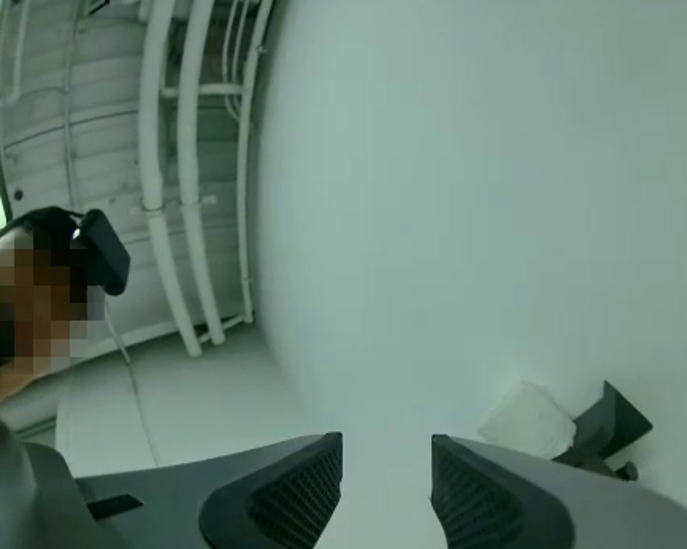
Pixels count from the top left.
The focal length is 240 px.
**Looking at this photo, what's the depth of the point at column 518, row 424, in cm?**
roughly 20.7 centimeters

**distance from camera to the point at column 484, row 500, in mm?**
roughly 49 millimeters

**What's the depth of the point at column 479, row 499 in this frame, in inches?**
roughly 2.0 inches

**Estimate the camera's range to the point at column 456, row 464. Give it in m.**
roughly 0.070 meters

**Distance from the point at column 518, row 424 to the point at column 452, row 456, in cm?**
roughly 23.9 centimeters

